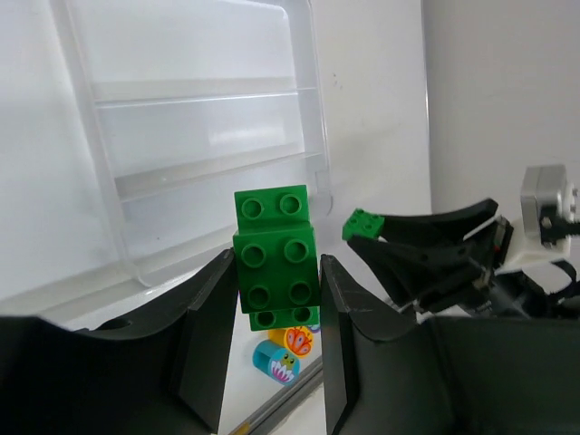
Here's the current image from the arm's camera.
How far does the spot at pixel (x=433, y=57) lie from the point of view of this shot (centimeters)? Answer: It's about 75.3 centimeters away.
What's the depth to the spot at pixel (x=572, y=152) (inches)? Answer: Somewhere near 25.2 inches.
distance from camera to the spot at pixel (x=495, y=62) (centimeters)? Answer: I'd say 67.9 centimeters.
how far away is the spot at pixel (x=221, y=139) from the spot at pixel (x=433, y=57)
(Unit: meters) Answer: 0.589 meters
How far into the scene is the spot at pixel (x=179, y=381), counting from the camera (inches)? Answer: The spot at pixel (x=179, y=381) sits about 2.9 inches away.
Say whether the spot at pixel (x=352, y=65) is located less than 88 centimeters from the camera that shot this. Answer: yes
